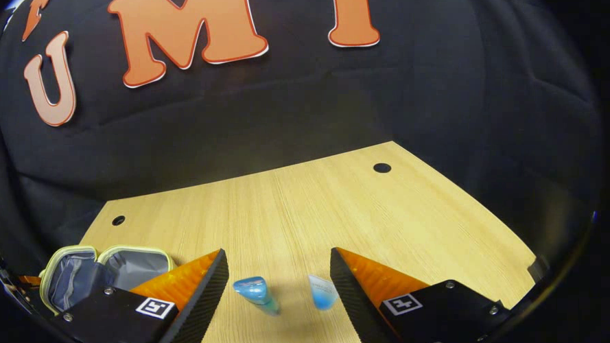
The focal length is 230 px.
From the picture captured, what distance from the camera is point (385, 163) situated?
24.18 inches

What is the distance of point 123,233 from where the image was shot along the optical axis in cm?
44.9

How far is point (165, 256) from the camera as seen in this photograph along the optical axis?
0.33 meters

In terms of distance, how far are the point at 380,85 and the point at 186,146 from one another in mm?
574

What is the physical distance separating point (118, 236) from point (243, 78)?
608 millimetres

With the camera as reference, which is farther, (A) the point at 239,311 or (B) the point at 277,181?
(B) the point at 277,181

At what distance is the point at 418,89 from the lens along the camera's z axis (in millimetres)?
599

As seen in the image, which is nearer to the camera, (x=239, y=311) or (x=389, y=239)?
(x=239, y=311)

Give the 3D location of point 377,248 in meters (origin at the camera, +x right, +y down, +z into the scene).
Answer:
(0.143, 0.167, 0.384)

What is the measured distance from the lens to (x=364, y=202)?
50.0 cm

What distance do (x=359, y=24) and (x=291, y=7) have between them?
18.2cm

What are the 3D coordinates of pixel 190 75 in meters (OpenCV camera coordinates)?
(-0.255, -0.247, 0.409)

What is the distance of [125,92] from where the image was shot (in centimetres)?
37.1

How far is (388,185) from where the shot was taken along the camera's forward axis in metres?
0.54

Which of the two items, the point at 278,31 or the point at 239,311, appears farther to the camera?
the point at 278,31

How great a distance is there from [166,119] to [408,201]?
63.0 cm

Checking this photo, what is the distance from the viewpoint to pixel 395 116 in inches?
25.37

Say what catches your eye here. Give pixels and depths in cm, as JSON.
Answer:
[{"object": "suitcase", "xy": [107, 270], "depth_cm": 28.8}]
